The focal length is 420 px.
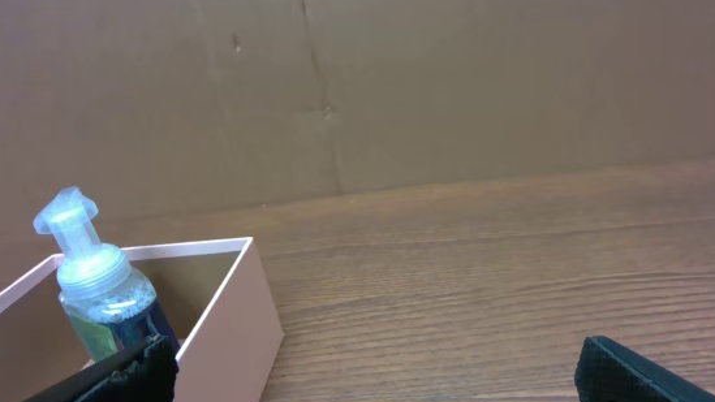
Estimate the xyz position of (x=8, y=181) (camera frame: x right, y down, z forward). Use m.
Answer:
(-0.559, -0.031, 0.689)

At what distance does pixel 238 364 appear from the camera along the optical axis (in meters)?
0.29

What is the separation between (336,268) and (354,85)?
0.838 feet

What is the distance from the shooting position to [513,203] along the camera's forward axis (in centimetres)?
53.7

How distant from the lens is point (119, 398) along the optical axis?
7.7 centimetres

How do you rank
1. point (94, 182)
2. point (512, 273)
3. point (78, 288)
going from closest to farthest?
point (78, 288) → point (512, 273) → point (94, 182)

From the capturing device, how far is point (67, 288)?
28.4cm

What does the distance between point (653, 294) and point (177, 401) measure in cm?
37.2

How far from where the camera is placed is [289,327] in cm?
39.3

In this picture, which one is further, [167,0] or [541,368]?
[167,0]

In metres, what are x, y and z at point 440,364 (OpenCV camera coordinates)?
(0.065, 0.127, 0.323)

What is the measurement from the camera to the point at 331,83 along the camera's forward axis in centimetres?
57.7

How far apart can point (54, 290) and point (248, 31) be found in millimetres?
374

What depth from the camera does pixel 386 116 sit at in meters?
0.59

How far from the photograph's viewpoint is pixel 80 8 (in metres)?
0.56

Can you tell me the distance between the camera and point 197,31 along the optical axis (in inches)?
22.14

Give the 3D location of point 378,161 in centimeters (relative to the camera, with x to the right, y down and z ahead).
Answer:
(3.1, -5.7, 61.9)

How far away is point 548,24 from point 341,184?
1.144ft

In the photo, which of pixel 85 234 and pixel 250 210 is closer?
pixel 85 234

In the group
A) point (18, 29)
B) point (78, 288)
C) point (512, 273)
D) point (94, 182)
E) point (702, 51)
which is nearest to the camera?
point (78, 288)

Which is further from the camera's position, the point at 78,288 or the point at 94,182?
the point at 94,182

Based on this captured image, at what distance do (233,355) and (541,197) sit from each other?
424 millimetres

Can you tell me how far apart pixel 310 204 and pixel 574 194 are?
36.4 cm
